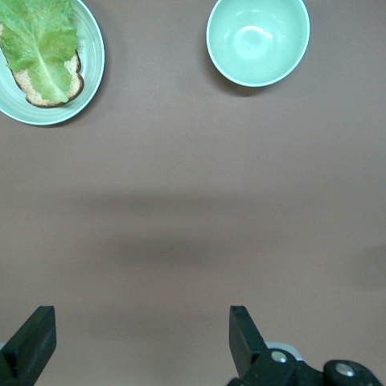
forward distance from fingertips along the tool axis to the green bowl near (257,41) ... 30.8 centimeters
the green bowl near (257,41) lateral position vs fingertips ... right 14.6 centimeters
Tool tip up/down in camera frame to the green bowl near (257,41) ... up
